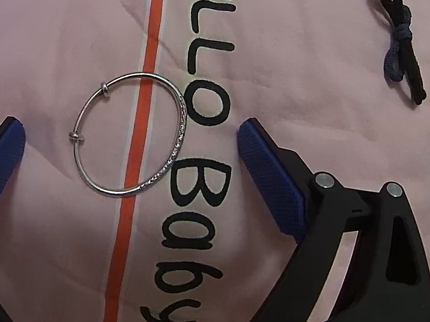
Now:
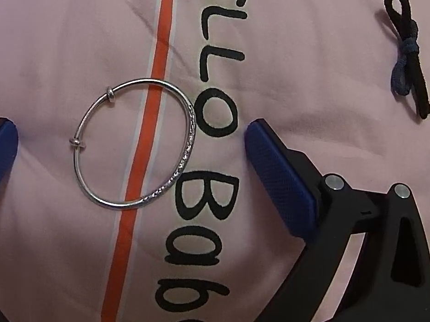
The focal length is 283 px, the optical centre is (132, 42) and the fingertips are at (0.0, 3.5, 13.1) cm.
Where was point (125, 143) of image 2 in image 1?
[121, 133]
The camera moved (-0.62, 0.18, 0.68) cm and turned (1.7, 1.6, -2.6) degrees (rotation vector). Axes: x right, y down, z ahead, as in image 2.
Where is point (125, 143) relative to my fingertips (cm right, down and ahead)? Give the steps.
Same point in image 1: (121, 133)
Lens distortion: small
With the camera's turn undone = (121, 133) rotated by (-1.7, -1.6, 2.6) degrees = (109, 142)
Parallax in x = 109 - 125 = -16 px
Pixels from centre = 109 - 132 = -23 px
Depth = (focal length * move right - pixels from centre * move ahead) / parallax = (283 * (-0.62) - (-23) * 0.68) / (-16) = (-175.46 - (-15.64)) / (-16) = -159.82 / (-16) = 10.0 cm
Right of the camera: about -0.3 cm
Down from the camera: about 3.7 cm
From the fingertips = (right, down, depth) - fingertips = (-0.3, 3.7, 10.0) - (0.0, 3.5, 13.1) = (-0.3, 0.2, -3.1) cm
Between the fingers? maybe
